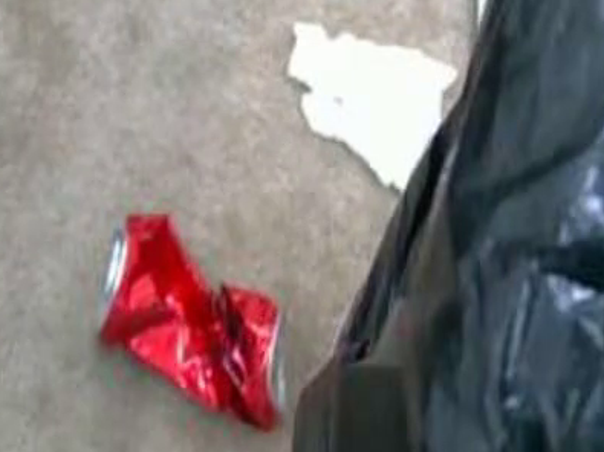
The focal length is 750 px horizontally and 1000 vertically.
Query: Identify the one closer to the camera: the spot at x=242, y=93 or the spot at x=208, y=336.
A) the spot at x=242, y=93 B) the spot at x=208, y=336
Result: B
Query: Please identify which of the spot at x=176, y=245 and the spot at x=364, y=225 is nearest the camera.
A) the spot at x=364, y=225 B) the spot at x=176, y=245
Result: B
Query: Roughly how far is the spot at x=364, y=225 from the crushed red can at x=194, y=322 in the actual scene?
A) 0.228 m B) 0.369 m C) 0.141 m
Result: C
